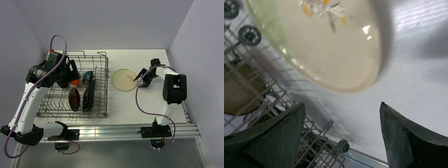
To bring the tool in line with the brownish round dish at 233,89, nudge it left.
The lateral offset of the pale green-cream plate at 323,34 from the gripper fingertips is one inch to the left.
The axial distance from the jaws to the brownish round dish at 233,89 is six inches.
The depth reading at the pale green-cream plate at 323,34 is eight inches.
